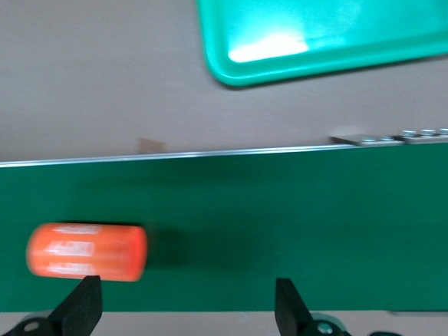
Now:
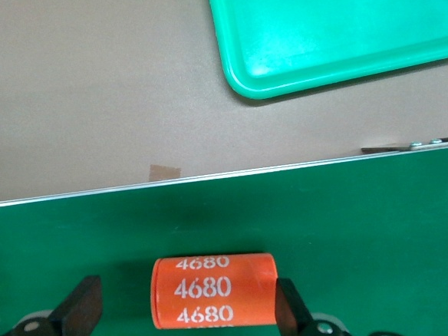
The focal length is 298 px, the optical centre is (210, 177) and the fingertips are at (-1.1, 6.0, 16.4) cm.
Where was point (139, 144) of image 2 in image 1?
[129, 119]
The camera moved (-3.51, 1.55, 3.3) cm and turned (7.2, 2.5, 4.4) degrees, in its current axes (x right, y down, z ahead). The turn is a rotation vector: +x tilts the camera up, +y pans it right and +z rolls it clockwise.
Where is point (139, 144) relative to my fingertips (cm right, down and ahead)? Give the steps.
Same point in image 1: (129, 119)
Lens distortion: small
Without the rotation = (129, 119) rotated by (-7.2, -2.5, -4.4) degrees = (113, 163)
Disparity in x = 113 - 139 = -26 px
Pixels from centre = 113 - 210 = -97 px
Depth = (focal length × move right - pixels from centre × move ahead) / disparity = (298 × (-3.51) - (-97) × 3.3) / (-26) = (-1045.98 - (-320.1)) / (-26) = -725.88 / (-26) = 27.9 cm
Right of the camera = (x - centre x) × depth / focal length = (139 - 210) × 27.9 / 298 = -6.6 cm
Down from the camera = (y - centre y) × depth / focal length = (144 - 177) × 27.9 / 298 = -3.1 cm
From the fingertips = (right, down, depth) - fingertips = (-6.6, -3.1, 27.9) - (-1.1, 6.0, 16.4) = (-5.5, -9.1, 11.5) cm
Is that point where the fingertips would close? no
